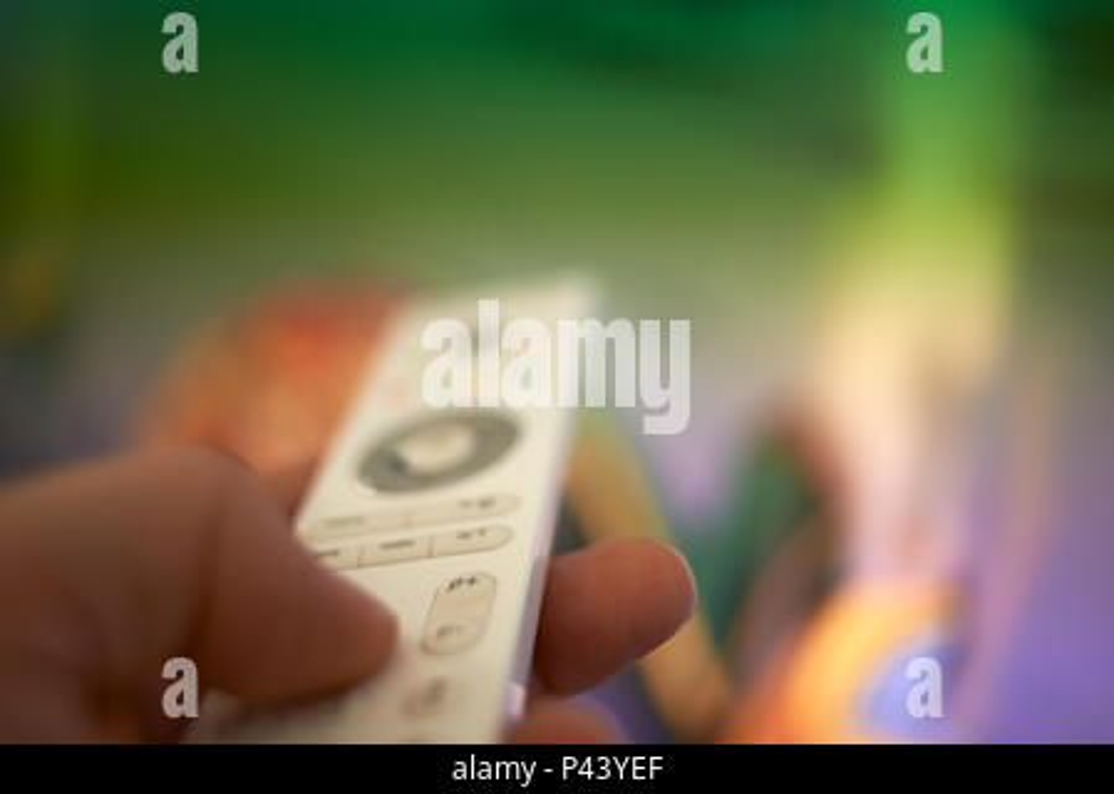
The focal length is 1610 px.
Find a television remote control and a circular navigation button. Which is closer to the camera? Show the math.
Television remote control: pixel (435, 539), depth: about 28.9 cm
Circular navigation button: pixel (437, 450), depth: about 31.9 cm
Comparison: 28.9 < 31.9
Closer: television remote control
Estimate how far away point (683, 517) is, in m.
0.33
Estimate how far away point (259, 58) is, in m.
0.32
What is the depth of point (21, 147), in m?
0.32
